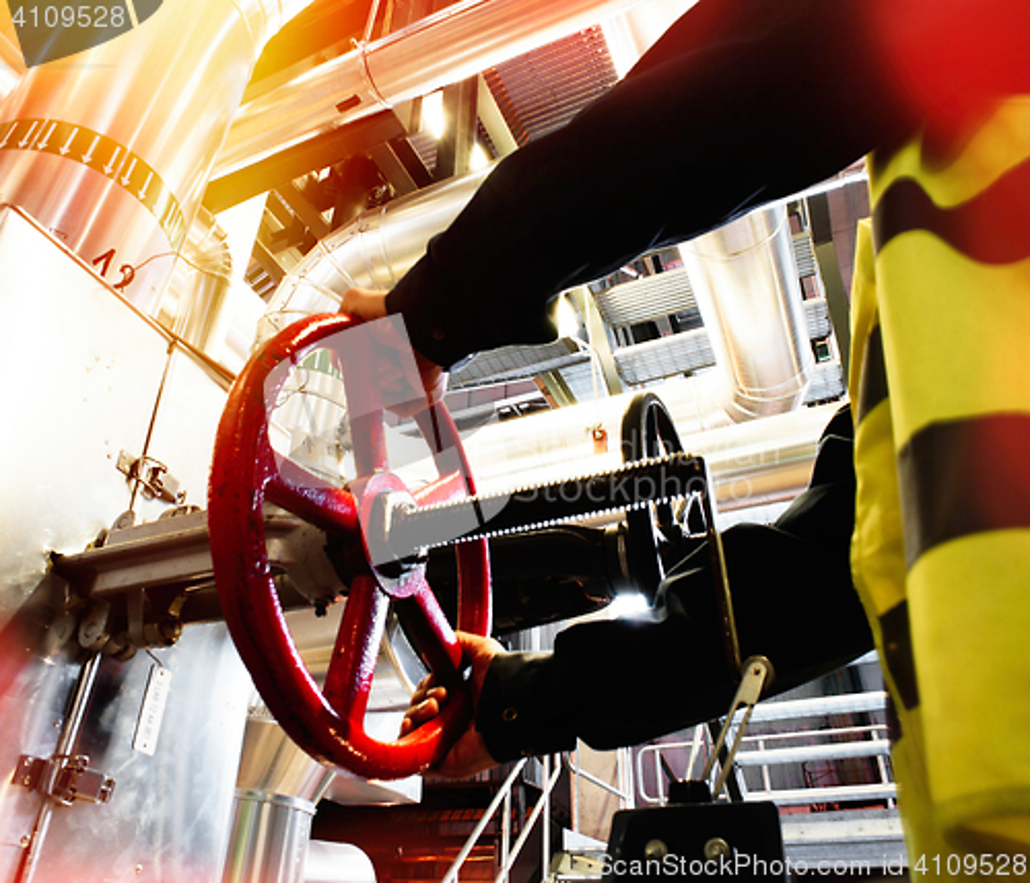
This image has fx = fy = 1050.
* **distance camera to the metal railing at (790,754) (m):** 4.55
